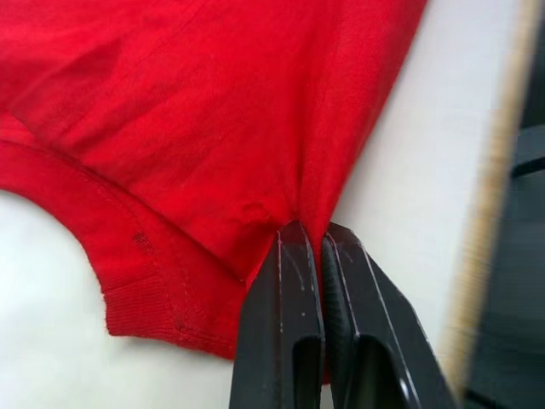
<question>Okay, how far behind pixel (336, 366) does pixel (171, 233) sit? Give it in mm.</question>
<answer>Pixel (171, 233) is 43 mm farther back.</answer>
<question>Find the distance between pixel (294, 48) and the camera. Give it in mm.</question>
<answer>It's about 124 mm away.</answer>
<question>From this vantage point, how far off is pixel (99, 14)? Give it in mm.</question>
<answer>The camera is 165 mm from pixel (99, 14).</answer>
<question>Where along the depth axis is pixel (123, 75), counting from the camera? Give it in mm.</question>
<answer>About 138 mm from the camera.</answer>
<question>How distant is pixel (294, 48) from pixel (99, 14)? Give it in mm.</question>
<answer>About 109 mm apart.</answer>
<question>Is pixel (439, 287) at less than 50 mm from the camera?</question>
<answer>nope</answer>
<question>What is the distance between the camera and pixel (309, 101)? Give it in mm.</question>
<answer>It's 111 mm away.</answer>
